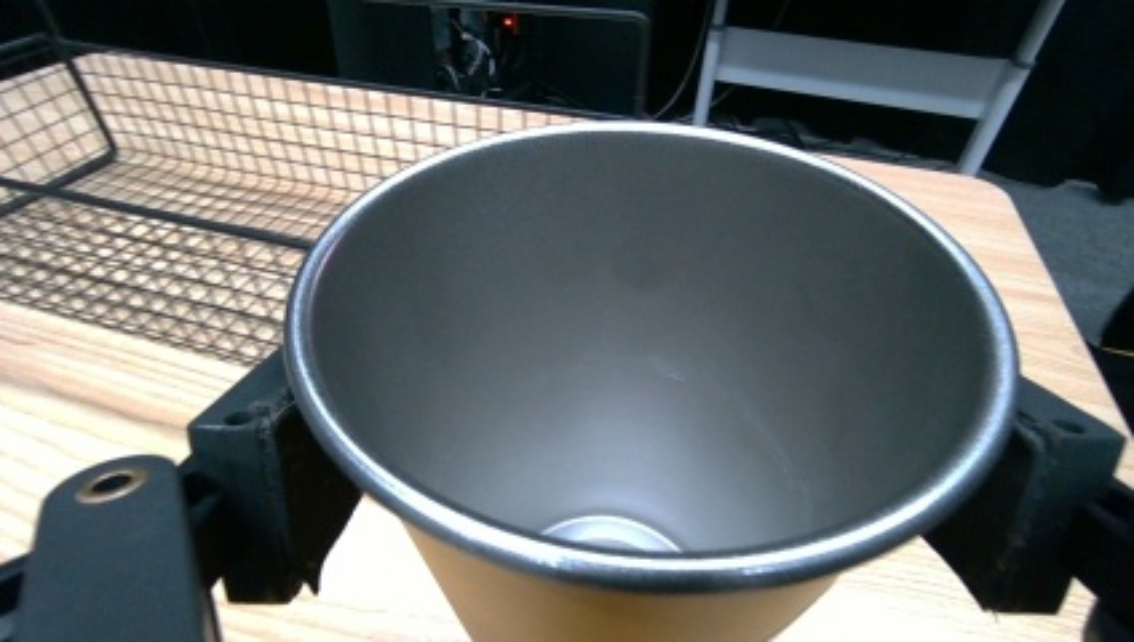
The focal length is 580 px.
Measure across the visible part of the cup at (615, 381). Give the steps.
Actual size ≈ 7.5 cm
Endpoints: (290, 381), (1014, 381)
Size in the image = 1014 − 290 = 724 px
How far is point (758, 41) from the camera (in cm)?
154.7
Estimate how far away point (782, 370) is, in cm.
10.1
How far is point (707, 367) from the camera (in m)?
0.116
